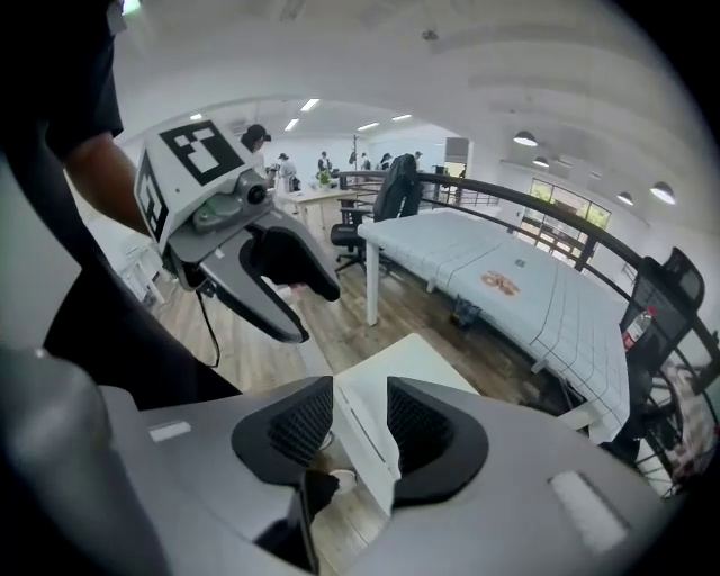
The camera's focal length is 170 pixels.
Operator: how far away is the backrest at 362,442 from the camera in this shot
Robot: About 39.9 cm.
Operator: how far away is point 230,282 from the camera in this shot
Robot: About 9.4 cm.
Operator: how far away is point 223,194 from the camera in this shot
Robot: About 9.6 cm.
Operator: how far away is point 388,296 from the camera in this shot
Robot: About 150.8 cm.
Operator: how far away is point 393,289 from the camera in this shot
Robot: About 158.5 cm.
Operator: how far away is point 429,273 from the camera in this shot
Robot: About 56.1 cm.
